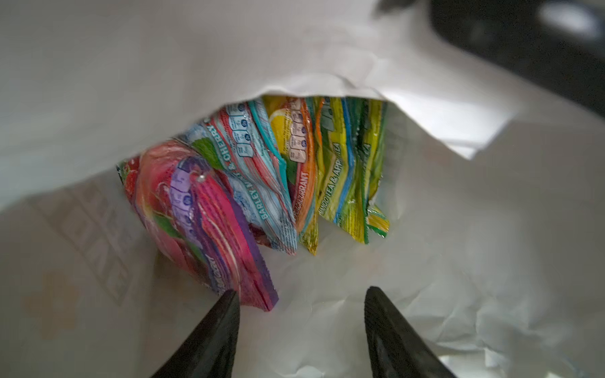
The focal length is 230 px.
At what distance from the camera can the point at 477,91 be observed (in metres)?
0.049

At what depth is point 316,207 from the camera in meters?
0.202

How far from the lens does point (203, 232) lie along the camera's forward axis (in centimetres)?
14.5

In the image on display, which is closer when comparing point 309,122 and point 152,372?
point 309,122

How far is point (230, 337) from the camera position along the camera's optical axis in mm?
90

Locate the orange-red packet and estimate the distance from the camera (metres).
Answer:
(302,165), 0.169 metres

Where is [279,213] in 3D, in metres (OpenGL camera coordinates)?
(-0.018, -0.018, -0.181)

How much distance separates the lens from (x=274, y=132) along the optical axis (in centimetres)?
15.0

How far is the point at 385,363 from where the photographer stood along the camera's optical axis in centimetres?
8.2

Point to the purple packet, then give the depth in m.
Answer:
(223, 228), 0.146 m

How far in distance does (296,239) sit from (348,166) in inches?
3.04

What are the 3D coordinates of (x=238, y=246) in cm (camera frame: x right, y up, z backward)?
(-4.2, -3.5, -15.3)

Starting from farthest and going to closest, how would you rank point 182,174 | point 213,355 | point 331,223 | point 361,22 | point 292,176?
point 331,223, point 292,176, point 182,174, point 213,355, point 361,22

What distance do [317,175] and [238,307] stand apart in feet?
0.352

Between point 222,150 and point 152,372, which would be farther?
point 152,372

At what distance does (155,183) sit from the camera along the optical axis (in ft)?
0.470

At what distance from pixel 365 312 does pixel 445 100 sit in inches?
3.21

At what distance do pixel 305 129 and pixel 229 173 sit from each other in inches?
2.46

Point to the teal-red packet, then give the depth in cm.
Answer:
(255, 179), 16.4 cm

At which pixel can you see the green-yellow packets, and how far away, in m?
(350, 179), 0.187 m

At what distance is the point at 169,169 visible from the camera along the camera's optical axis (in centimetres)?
13.9
